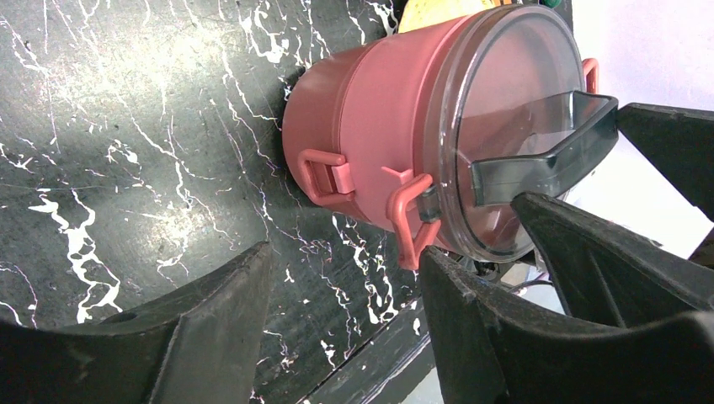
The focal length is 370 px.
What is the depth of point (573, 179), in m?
0.173
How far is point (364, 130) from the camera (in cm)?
20.6
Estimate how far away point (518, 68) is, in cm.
19.0
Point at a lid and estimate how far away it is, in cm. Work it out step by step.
Pixel: (512, 109)
Edges: (438, 78), (572, 185)
Span in the image = sqrt((572 - 438)^2 + (185 - 78)^2) = 171 px
Real span: about 8.2 cm
Depth = focal length * real span / span in the image = 370 * 8.2 / 171 = 17.7 cm
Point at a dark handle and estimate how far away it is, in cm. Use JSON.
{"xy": [546, 172], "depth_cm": 16.2}
